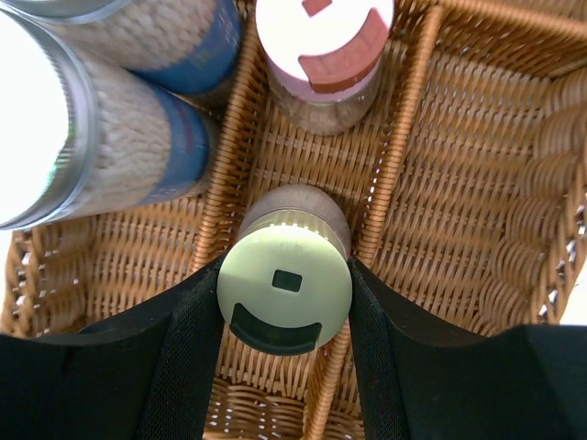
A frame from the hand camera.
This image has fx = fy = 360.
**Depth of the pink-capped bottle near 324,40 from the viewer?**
roughly 120 mm

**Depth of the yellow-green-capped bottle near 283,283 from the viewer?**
roughly 120 mm

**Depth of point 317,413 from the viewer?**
roughly 195 mm

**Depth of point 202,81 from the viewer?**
roughly 172 mm

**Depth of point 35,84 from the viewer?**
roughly 84 mm

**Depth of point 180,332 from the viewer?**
roughly 90 mm

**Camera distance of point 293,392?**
roughly 251 mm

